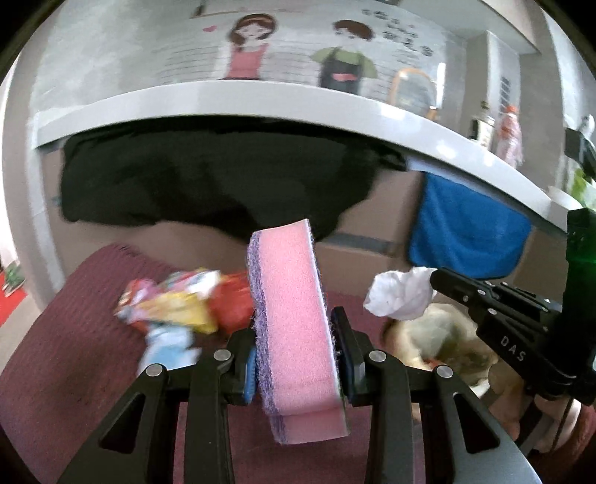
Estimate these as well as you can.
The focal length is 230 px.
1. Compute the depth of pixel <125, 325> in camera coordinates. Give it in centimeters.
Pixel <125, 325> sits about 25.8 centimeters away.
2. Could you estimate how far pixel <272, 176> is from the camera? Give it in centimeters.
It's 29.4 centimeters away.
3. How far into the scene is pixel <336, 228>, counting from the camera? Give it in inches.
13.8 inches or so.
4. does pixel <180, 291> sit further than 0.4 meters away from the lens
no
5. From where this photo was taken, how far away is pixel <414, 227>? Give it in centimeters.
It's roughly 34.7 centimeters from the lens.
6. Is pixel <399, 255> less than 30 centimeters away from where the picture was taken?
no
